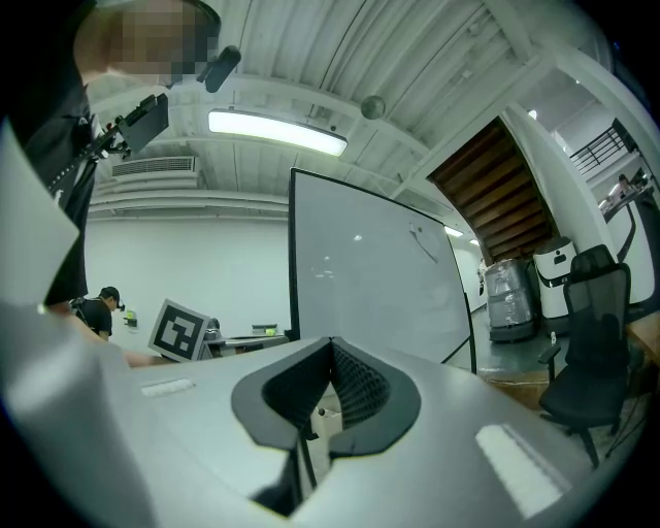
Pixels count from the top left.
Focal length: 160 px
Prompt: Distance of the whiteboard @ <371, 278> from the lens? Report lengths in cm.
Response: Approximately 58.8 centimetres.

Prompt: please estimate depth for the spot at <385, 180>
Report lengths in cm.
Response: Approximately 218.2 centimetres.

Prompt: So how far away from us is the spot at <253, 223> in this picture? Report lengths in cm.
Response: Approximately 217.8 centimetres.

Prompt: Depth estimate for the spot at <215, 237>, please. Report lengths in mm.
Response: Approximately 1901 millimetres.

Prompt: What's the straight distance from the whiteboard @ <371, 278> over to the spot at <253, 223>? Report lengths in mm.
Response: Approximately 2178 millimetres.

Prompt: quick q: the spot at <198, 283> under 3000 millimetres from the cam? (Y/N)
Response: Y.

